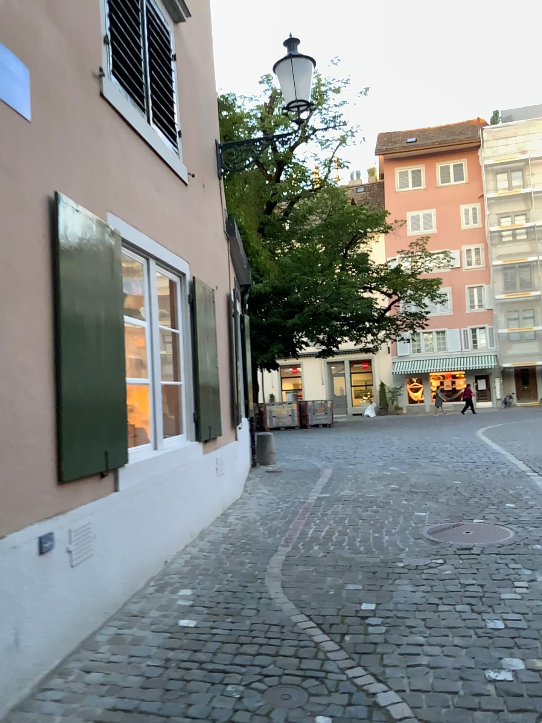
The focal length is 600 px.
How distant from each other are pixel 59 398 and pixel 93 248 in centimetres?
96

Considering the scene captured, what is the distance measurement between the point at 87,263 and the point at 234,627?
2135 millimetres

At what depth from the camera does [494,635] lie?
118 inches

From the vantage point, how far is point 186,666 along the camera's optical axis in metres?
2.80

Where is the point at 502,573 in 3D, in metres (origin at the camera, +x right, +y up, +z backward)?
(1.48, -1.40, -3.83)

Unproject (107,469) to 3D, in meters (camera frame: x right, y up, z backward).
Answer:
(-0.94, -0.67, -3.49)

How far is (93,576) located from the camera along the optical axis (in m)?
3.22

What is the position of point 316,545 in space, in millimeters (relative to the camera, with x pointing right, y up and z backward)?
(361, -1488, -4684)

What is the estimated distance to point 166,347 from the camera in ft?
16.0

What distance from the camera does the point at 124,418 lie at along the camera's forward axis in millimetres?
3891

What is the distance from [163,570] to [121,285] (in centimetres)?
196

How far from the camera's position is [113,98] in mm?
4051

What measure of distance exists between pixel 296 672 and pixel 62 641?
3.68 feet

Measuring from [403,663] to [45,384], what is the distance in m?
2.10

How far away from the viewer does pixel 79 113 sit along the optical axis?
3.49 meters

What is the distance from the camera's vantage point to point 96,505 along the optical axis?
10.9ft

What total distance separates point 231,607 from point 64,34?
133 inches

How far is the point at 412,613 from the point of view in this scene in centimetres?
331
